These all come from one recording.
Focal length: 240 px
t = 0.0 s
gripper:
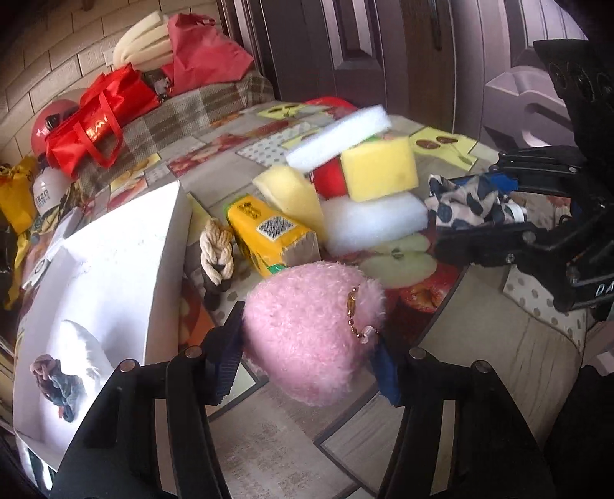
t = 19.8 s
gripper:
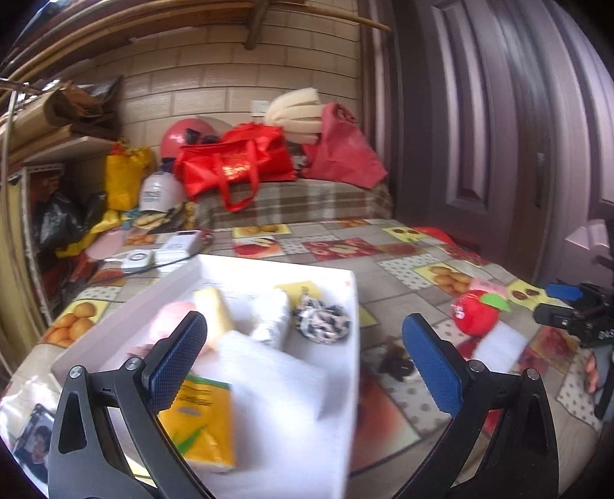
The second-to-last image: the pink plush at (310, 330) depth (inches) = 3
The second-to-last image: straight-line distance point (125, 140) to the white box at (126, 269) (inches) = 23
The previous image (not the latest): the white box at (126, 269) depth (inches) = 8
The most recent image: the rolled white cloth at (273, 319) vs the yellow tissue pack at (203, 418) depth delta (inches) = 4
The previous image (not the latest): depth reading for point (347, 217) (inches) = 7
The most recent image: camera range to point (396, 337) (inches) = 10
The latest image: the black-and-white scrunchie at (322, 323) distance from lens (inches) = 9
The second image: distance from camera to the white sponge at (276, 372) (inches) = 6
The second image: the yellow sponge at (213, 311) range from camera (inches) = 8
